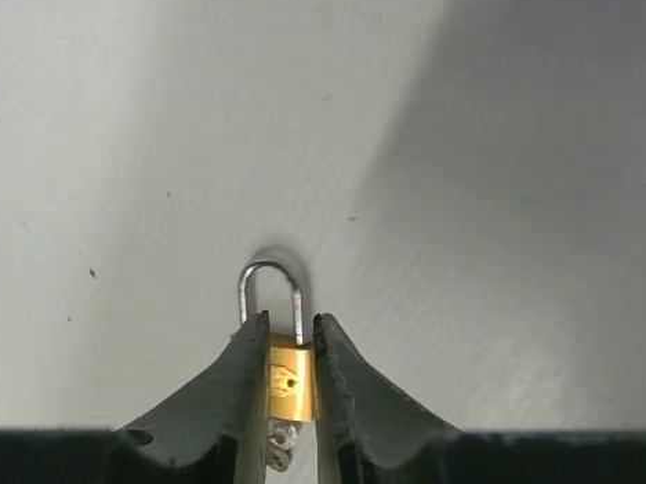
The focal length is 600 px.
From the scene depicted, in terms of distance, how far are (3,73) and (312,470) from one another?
0.772 ft

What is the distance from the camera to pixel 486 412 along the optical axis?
0.210 metres

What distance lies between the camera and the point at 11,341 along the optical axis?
324mm

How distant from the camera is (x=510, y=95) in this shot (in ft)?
0.611

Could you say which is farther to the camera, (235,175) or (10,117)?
(10,117)

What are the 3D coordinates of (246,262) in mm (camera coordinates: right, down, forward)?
(-31, 9, 242)

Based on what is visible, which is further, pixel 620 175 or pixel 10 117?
pixel 10 117

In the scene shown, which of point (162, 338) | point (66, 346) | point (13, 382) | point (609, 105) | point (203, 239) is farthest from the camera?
point (13, 382)

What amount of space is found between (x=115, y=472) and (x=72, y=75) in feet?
0.863

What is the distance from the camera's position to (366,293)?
0.222m

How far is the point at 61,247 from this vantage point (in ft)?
0.950

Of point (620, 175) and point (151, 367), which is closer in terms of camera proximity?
point (620, 175)

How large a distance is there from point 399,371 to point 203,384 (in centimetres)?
13.7

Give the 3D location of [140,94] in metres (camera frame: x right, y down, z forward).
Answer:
(-0.077, -0.062, 0.248)

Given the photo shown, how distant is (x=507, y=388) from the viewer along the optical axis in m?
0.206

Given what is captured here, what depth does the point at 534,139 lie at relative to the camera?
0.609ft

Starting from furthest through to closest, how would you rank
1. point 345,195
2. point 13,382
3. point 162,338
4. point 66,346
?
point 13,382
point 66,346
point 162,338
point 345,195

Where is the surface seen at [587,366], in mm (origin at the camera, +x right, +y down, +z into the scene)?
(84, 40, 193)

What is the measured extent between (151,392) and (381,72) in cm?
18.4

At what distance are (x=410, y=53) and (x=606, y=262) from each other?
0.090m

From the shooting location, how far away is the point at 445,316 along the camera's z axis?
0.210 metres

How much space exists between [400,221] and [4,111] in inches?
8.15

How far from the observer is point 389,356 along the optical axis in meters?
0.222
